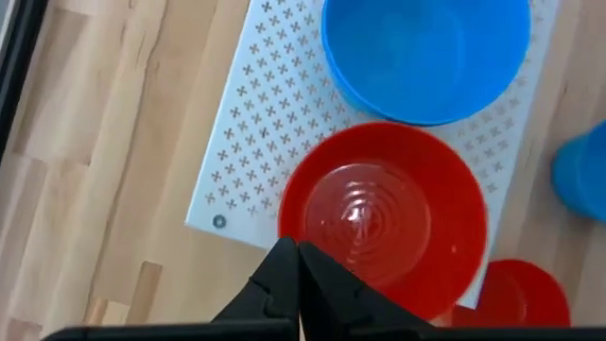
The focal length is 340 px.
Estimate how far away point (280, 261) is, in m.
0.087
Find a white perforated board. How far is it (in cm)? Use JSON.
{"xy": [283, 109], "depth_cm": 24.6}
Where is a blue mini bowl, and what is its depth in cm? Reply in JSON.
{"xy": [426, 56], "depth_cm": 23.7}
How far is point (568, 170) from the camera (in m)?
0.348
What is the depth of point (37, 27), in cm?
37.8
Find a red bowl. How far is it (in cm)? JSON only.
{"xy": [383, 203], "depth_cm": 22.7}
